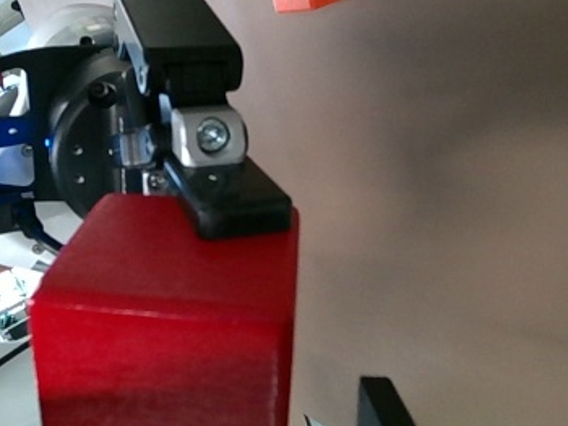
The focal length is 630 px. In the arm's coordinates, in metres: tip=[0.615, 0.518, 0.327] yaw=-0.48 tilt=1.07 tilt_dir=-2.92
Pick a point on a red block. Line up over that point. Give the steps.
Red block: at (163, 326)
Where the gripper would land: (187, 387)
Offset right in the image ≈ -0.010 m
Offset up in the image ≈ 0.015 m
Image right, in the arm's axes = (cos(yaw), sin(yaw)) = (cos(-0.48), sin(-0.48)) = (0.887, -0.462)
Image up, in the arm's axes = (-sin(yaw), cos(yaw)) = (0.462, 0.887)
Move = offset right · image right + offset up · image up = -0.010 · (0.887, -0.462) + 0.015 · (0.462, 0.887) = (-0.002, 0.018) m
Goal = tip + move = (0.615, 0.518) + (-0.002, 0.018) = (0.613, 0.536) m
Length of the move = √((-0.002)² + 0.018²) = 0.018 m
Lined up to begin with (within 0.02 m)? 0.018 < 0.02, so yes
